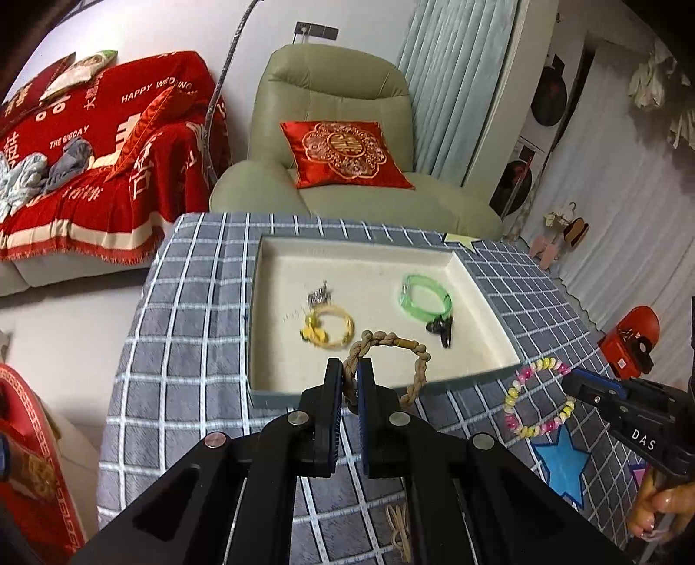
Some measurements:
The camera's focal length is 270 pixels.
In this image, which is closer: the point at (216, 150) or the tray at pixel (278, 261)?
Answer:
the tray at pixel (278, 261)
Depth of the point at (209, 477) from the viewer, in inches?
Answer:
2.0 in
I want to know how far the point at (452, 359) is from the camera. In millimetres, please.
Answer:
284 mm
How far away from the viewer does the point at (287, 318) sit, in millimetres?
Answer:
274 mm
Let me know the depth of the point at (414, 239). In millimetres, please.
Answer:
471 mm
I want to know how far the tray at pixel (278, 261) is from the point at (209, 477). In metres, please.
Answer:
0.308 m
